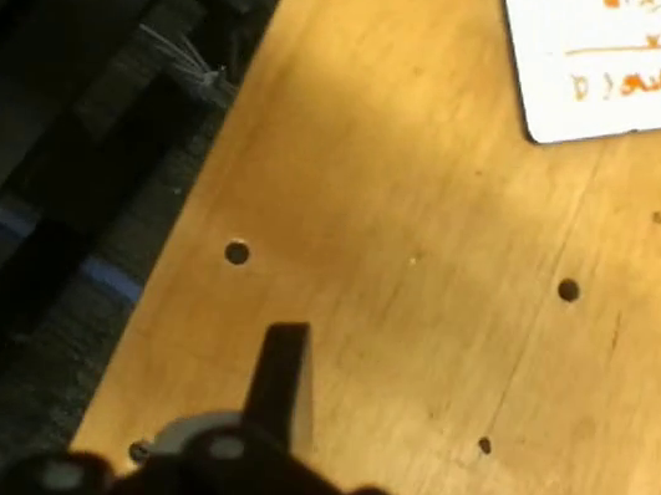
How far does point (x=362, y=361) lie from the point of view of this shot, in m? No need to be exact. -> 0.35 metres
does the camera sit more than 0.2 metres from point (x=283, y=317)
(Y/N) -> Y
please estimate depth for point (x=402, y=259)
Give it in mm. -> 357 millimetres
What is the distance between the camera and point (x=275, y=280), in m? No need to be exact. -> 0.35 metres
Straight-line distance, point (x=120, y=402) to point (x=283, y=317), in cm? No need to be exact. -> 7 centimetres
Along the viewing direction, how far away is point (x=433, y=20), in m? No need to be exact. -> 0.37 metres
